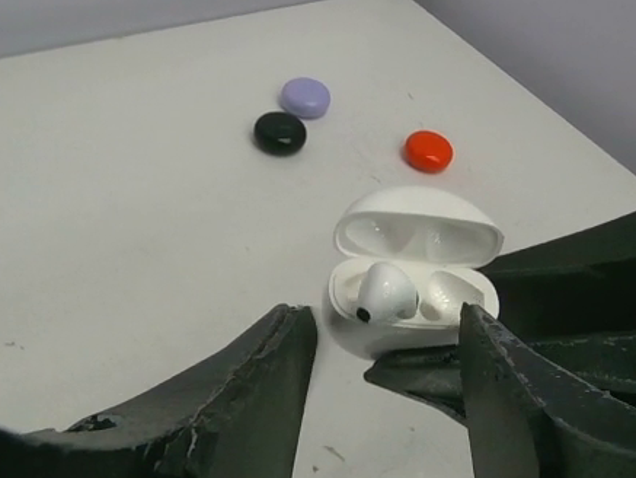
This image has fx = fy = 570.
Q: pointing line of jaws within 32 millimetres of the glossy white egg-shaped charging case at (430, 232)
A: Yep.
Q: In a straight line, how far is the white earbud at (387, 298) from the fingertips in millimetres?
A: Looks like 6 millimetres.
Q: i need the depth for the glossy white egg-shaped charging case at (430, 232)
[millimetres]
A: Roughly 154 millimetres.
